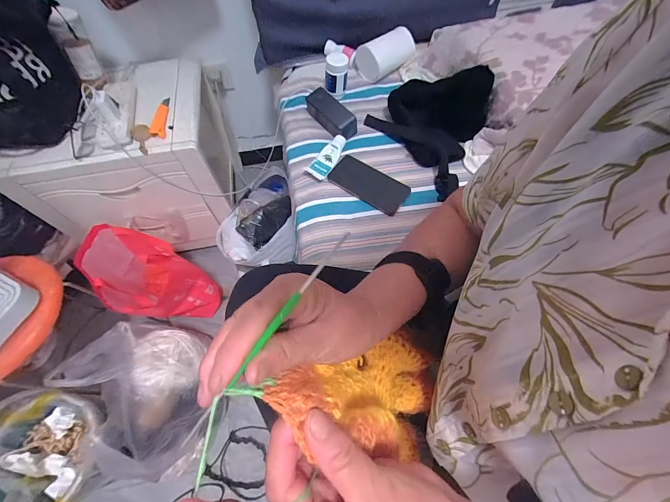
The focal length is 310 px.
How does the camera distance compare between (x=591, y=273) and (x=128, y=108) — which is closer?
(x=591, y=273)

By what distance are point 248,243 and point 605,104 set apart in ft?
2.84

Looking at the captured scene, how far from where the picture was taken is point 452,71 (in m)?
0.76

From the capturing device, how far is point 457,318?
25.0 centimetres

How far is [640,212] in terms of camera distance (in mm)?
162

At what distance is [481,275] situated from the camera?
236mm

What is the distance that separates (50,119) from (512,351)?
44.43 inches

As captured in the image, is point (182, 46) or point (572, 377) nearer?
point (572, 377)

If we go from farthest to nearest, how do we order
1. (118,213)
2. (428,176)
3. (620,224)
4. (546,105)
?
(118,213)
(428,176)
(546,105)
(620,224)

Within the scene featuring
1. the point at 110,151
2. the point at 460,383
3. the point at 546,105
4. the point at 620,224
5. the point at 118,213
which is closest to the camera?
the point at 620,224

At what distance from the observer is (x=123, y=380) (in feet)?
2.55

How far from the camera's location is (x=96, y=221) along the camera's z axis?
966 mm

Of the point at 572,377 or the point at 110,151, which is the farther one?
the point at 110,151

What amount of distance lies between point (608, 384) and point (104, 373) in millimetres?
980

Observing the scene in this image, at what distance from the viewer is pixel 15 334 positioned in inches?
25.11

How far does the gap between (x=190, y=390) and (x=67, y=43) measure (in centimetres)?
100.0

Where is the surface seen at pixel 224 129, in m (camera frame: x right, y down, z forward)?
(-0.450, -0.495, 1.254)

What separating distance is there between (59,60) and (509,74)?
3.695ft

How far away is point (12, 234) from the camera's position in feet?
3.10

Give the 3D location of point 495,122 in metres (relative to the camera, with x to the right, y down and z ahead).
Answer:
(0.342, -0.276, 0.659)

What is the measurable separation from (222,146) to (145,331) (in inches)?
30.45

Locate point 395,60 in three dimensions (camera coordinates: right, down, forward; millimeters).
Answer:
(168, -532, 858)

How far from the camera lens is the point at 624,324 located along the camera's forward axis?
166 millimetres
